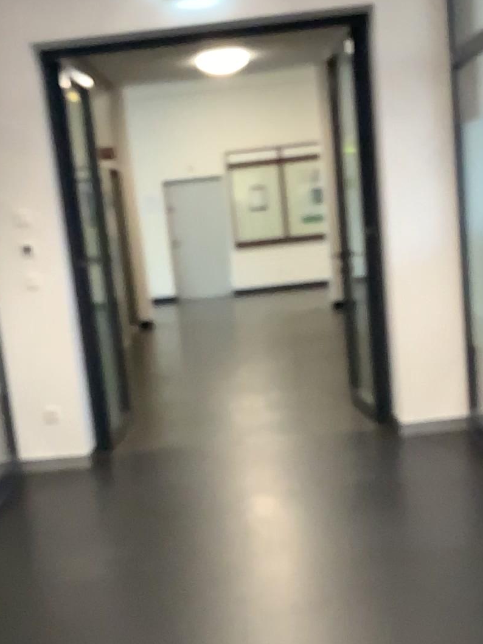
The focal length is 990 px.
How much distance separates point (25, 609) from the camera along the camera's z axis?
3.72 meters

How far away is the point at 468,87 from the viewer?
4993mm

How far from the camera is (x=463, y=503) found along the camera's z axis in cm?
440

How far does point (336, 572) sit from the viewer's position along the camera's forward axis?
378 centimetres

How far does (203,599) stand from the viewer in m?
3.64
